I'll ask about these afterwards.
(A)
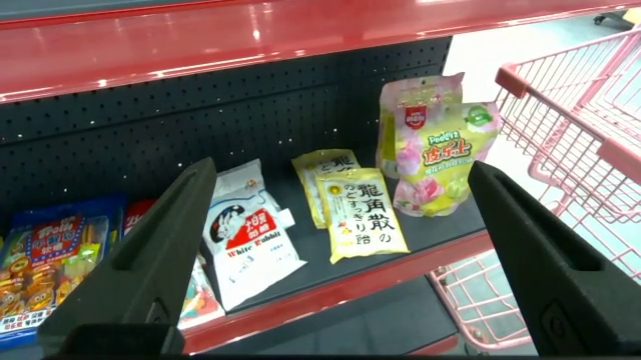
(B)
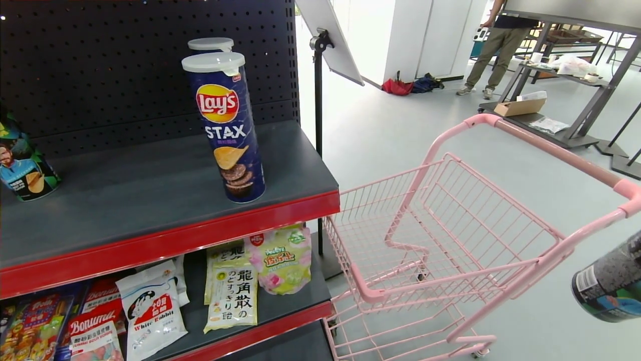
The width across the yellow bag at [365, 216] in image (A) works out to twelve centimetres.
